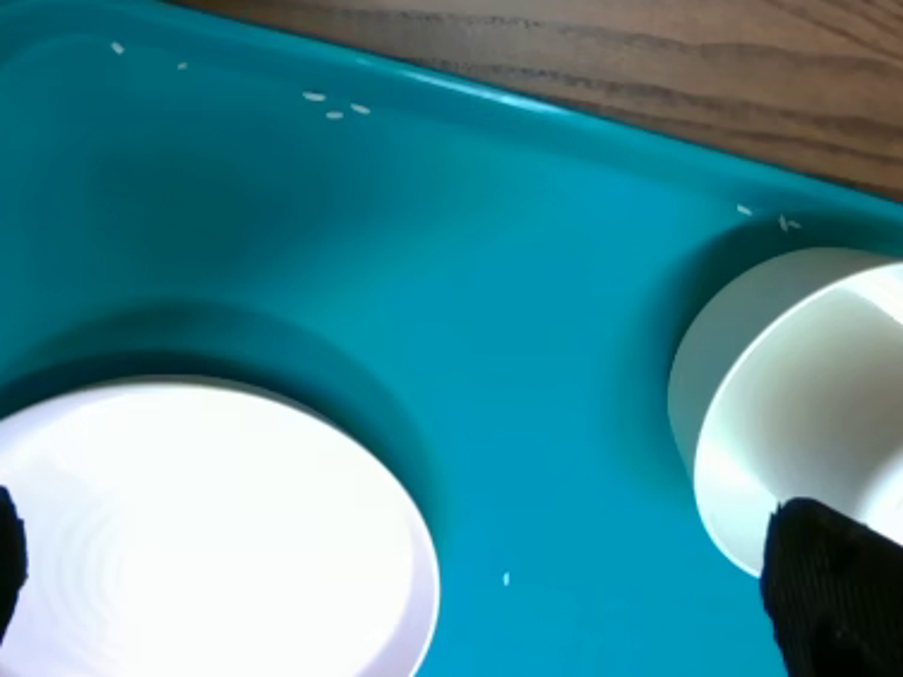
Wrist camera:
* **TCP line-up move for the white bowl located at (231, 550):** 6 centimetres left, 15 centimetres down.
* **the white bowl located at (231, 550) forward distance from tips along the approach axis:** 14 centimetres.
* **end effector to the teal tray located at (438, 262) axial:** 16 centimetres.
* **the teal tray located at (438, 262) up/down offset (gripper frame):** 4 centimetres down.
